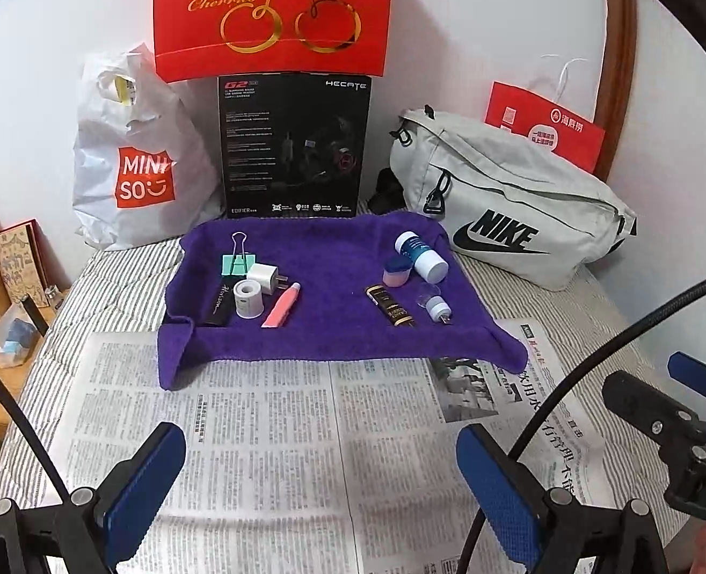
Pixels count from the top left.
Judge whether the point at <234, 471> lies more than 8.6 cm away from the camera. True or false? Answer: True
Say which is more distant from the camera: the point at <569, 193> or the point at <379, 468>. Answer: The point at <569, 193>
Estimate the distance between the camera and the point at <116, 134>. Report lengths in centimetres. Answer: 30.1 cm
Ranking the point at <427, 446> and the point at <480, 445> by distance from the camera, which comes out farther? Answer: The point at <427, 446>
